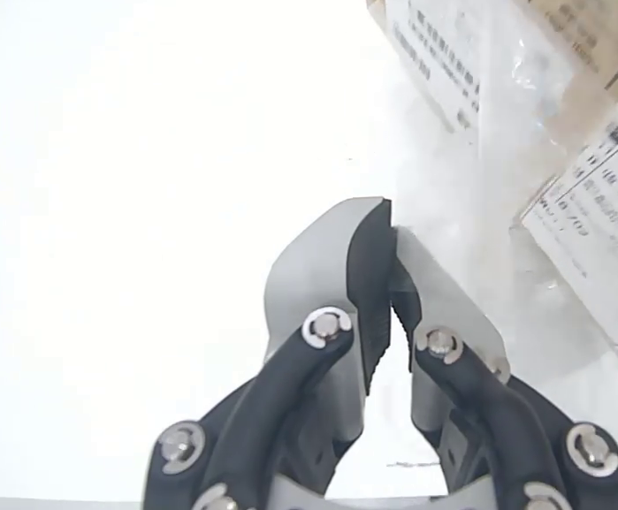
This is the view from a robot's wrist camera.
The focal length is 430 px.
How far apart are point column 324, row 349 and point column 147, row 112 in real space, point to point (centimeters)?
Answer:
30.2 cm
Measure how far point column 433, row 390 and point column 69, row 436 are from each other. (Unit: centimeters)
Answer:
32.1 cm
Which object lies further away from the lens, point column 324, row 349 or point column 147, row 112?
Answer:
point column 147, row 112
